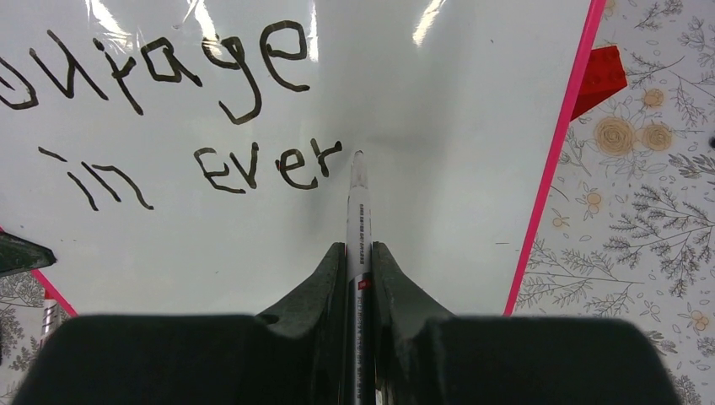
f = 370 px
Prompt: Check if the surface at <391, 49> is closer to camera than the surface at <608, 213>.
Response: Yes

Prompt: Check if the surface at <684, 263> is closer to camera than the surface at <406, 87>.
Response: No

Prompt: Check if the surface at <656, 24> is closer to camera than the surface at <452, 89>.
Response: No

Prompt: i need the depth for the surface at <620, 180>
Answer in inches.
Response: Roughly 13.6 in

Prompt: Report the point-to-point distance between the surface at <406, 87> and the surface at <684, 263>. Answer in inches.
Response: Roughly 13.4 in

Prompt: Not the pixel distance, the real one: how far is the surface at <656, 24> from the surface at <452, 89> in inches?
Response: Roughly 13.2 in

